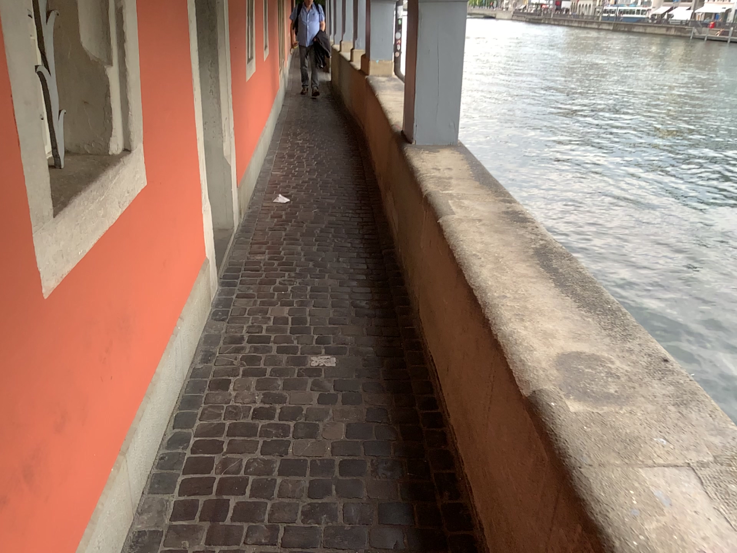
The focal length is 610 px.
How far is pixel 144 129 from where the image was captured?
6.30ft

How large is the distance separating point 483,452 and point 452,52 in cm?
269

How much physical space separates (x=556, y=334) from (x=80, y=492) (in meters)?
1.24

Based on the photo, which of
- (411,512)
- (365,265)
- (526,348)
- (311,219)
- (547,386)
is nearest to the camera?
(547,386)

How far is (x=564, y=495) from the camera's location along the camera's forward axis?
3.81ft

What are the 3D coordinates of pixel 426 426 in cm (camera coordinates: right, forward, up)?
(23, 225, -55)

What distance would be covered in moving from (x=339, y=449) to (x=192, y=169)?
4.43 feet

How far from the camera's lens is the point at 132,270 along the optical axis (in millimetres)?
1843

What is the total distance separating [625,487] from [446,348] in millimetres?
1147

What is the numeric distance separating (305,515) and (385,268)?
2.02 meters

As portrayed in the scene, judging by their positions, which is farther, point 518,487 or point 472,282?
point 472,282

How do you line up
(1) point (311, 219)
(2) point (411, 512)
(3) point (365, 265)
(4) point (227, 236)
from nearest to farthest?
1. (2) point (411, 512)
2. (3) point (365, 265)
3. (4) point (227, 236)
4. (1) point (311, 219)

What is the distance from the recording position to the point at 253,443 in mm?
2121

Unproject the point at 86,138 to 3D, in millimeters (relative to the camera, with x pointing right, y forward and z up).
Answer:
(-798, 1771, 400)

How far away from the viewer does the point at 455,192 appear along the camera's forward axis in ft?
9.43

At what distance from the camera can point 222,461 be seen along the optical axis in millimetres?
2031

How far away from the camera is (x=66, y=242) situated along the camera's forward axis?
1.37m

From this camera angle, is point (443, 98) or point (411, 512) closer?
point (411, 512)

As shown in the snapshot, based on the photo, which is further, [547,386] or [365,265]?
[365,265]

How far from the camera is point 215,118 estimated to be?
3320mm

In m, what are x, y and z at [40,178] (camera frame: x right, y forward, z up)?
(-0.65, 1.23, 0.20)

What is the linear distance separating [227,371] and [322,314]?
0.68 m

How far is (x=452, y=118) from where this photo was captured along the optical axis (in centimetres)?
381
